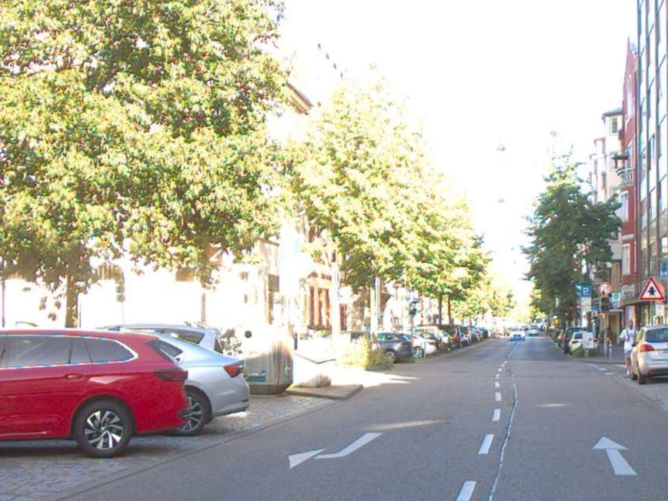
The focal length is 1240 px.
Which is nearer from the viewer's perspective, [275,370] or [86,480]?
[86,480]

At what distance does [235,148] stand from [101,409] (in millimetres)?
10529

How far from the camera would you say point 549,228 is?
236 ft

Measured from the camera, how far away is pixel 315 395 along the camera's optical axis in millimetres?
28970

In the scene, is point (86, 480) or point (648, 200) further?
point (648, 200)

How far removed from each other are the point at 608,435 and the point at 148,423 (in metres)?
7.14

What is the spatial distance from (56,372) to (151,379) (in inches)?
43.1

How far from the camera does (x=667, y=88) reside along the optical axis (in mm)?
65771

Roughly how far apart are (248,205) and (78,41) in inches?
194

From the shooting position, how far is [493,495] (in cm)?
1181

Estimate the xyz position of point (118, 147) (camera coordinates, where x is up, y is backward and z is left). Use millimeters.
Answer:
(1835, -23831, 4036)

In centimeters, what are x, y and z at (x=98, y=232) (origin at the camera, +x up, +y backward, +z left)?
(30, -2350, 434)

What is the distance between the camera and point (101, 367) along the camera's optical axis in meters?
15.1

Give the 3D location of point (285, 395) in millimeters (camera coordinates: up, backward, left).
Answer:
(-3201, -28904, 1134)

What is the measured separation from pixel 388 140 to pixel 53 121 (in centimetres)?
2882

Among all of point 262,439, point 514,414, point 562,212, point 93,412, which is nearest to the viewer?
point 93,412

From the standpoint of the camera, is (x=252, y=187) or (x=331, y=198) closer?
(x=252, y=187)

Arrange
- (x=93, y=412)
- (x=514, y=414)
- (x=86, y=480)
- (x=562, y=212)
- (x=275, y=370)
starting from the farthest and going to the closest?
(x=562, y=212) > (x=275, y=370) > (x=514, y=414) > (x=93, y=412) > (x=86, y=480)

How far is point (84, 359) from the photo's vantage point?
15144 mm

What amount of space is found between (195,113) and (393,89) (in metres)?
37.1

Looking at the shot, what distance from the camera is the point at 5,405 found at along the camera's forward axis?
1470cm

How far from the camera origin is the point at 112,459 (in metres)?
14.8

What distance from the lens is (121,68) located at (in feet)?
80.9
